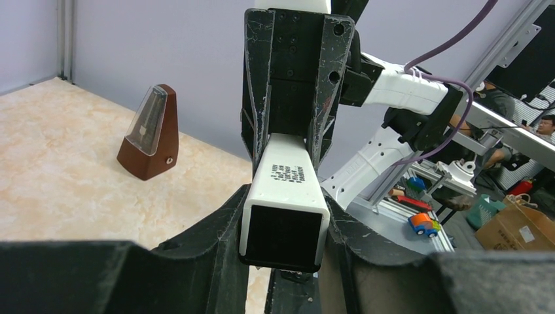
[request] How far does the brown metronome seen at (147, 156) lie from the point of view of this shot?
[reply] 0.60 metres
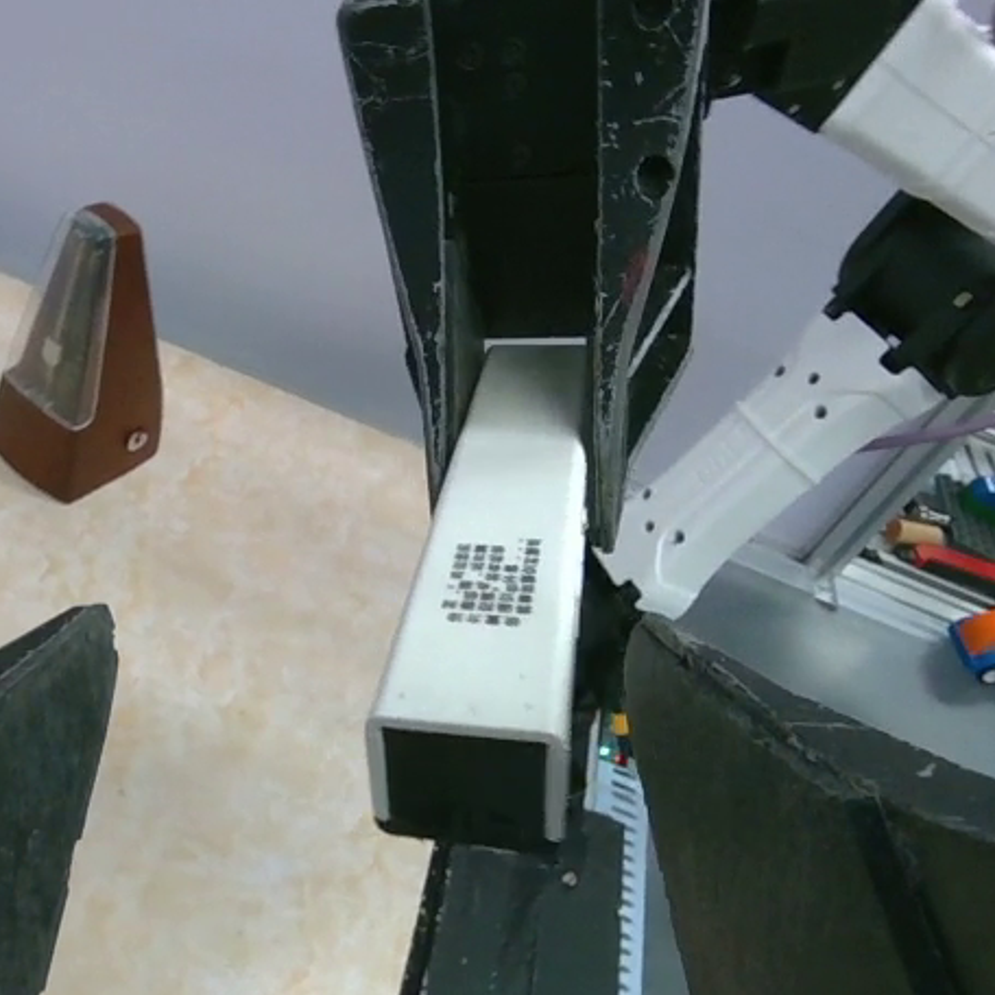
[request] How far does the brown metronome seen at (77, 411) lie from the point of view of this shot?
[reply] 0.66 metres
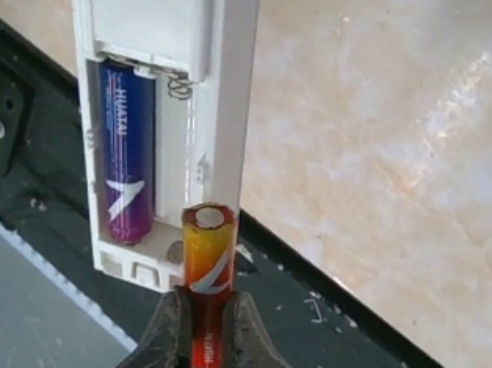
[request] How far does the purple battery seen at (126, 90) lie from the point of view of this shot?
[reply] 0.13 metres
